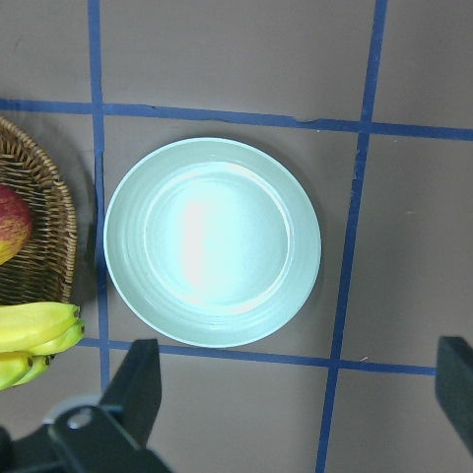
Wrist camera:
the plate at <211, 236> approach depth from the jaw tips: 27.5cm
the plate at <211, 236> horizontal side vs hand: left
